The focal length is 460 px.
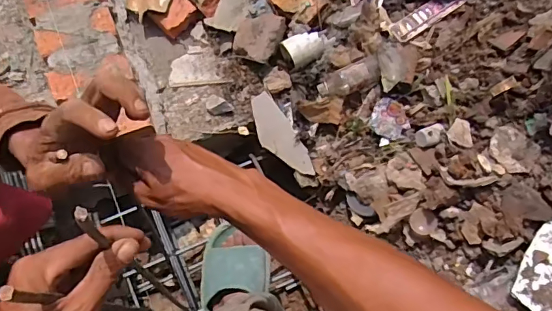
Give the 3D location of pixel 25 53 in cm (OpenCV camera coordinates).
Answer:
(-52.9, -21.6, 97.9)

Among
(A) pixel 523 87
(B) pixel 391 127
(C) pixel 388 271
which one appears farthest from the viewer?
(B) pixel 391 127

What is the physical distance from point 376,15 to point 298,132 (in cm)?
27.9

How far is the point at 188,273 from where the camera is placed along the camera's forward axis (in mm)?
1071

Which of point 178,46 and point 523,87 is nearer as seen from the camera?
point 523,87

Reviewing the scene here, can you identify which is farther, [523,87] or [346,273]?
[523,87]

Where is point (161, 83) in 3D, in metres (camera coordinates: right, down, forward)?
(-0.238, -0.150, 0.962)

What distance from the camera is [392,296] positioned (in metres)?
0.32

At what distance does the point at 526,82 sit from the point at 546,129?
107 millimetres

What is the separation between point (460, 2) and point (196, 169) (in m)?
0.70

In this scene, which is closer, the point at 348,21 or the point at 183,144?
the point at 183,144

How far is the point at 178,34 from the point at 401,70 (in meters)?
0.48

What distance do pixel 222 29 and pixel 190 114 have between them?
19.2 cm

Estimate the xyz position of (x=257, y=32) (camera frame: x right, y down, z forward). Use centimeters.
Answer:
(-3.8, -24.8, 93.4)

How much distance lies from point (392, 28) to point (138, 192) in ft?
2.17

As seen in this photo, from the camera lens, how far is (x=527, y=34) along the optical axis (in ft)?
2.56

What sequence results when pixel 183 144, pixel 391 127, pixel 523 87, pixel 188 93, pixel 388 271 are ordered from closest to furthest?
1. pixel 388 271
2. pixel 183 144
3. pixel 523 87
4. pixel 391 127
5. pixel 188 93

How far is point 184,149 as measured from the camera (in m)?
0.43

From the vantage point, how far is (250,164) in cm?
97.7

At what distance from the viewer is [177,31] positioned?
3.244ft

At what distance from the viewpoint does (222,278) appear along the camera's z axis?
0.82m

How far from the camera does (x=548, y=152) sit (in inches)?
27.74

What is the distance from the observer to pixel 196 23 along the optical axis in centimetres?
101.8
